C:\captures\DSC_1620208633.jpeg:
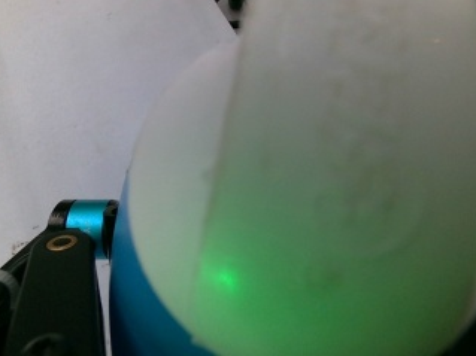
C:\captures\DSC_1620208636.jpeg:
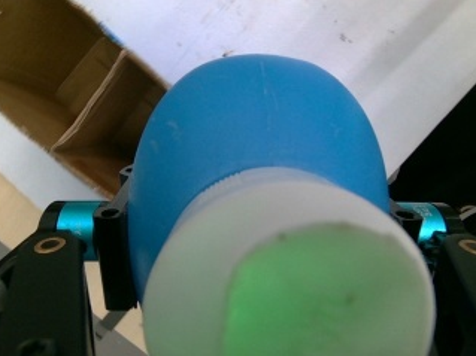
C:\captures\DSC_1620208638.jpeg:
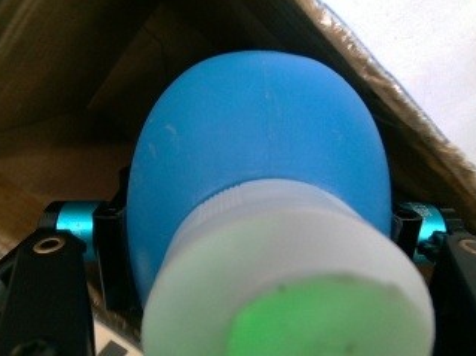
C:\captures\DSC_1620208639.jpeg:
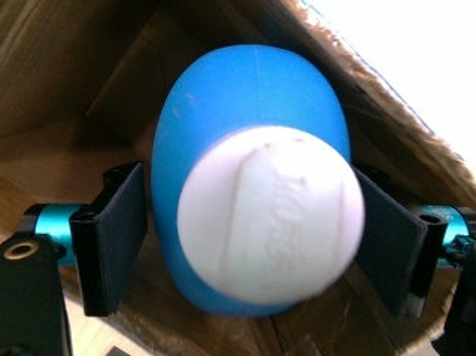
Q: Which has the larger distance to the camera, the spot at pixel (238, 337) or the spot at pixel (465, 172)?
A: the spot at pixel (238, 337)
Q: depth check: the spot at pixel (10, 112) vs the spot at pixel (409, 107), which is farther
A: the spot at pixel (10, 112)
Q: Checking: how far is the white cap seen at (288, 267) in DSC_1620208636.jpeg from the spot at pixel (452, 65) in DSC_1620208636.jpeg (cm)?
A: roughly 46.5 cm
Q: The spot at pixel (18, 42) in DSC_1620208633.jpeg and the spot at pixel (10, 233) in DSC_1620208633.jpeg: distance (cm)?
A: roughly 17.7 cm
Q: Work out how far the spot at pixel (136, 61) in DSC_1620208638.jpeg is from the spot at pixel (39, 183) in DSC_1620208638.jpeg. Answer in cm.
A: roughly 13.8 cm
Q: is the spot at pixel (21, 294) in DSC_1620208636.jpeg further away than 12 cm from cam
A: no
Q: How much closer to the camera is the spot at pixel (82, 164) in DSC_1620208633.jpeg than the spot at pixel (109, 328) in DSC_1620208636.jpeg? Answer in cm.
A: 19.9 cm
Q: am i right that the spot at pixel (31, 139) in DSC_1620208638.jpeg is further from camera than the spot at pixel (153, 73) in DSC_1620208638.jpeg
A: no
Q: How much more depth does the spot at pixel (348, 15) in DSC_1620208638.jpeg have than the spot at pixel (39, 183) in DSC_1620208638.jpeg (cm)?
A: roughly 11.8 cm
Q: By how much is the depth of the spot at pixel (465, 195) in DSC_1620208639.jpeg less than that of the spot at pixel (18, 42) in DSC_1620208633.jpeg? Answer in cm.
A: 20.3 cm
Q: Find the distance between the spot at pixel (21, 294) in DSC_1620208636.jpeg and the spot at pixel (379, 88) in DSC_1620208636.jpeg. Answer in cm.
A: roughly 43.5 cm
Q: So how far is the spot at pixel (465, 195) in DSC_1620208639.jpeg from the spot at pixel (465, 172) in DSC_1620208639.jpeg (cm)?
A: roughly 1.1 cm
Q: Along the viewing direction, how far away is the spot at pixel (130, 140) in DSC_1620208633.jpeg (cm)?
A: roughly 26.4 cm
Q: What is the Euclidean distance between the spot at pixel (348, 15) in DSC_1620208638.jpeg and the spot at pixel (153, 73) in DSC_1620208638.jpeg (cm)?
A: roughly 14.1 cm
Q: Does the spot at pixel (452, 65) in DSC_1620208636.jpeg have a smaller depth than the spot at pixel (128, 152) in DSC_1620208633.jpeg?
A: no
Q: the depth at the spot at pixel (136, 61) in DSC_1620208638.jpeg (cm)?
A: roughly 22.0 cm
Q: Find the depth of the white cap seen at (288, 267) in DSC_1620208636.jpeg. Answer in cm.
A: roughly 5.9 cm
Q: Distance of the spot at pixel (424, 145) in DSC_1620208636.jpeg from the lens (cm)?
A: roughly 52.2 cm
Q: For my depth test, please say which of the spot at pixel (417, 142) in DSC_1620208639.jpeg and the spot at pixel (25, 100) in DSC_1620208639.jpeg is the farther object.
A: the spot at pixel (25, 100) in DSC_1620208639.jpeg
